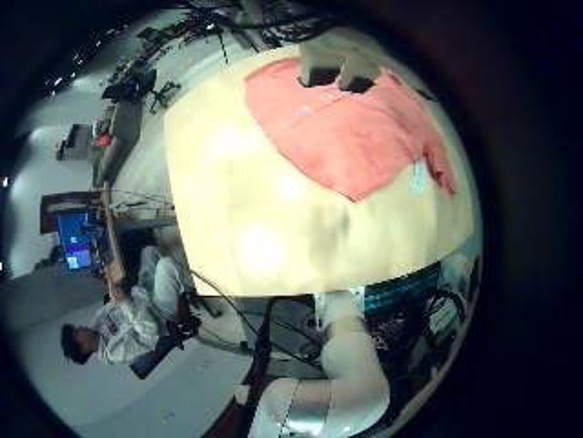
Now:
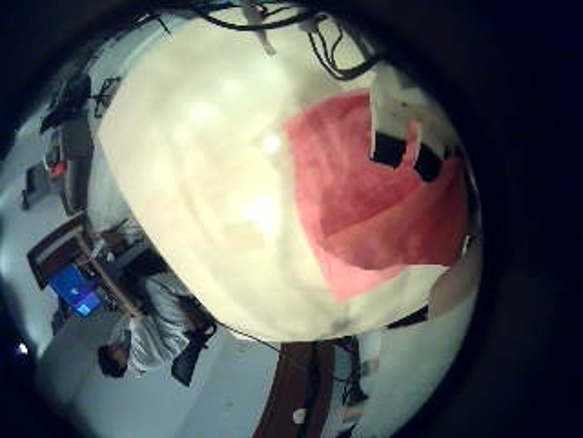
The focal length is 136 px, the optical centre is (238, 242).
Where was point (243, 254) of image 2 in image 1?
[221, 181]
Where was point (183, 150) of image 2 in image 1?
[209, 130]
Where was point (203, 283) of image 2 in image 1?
[190, 212]
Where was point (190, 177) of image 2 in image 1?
[208, 141]
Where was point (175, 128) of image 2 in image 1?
[209, 121]
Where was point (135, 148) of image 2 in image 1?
[186, 127]
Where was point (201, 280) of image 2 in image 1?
[190, 208]
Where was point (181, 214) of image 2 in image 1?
[197, 159]
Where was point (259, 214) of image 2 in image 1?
[234, 156]
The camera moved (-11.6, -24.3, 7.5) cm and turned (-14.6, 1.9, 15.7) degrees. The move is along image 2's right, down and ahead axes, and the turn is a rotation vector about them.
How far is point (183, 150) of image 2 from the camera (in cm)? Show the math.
Match in image 1: (209, 130)
Lens distortion: too large to triangulate
Depth ≈ 15.7 cm
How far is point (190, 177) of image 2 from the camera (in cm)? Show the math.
Match in image 1: (208, 141)
Lens distortion: too large to triangulate
Depth ≈ 17.5 cm
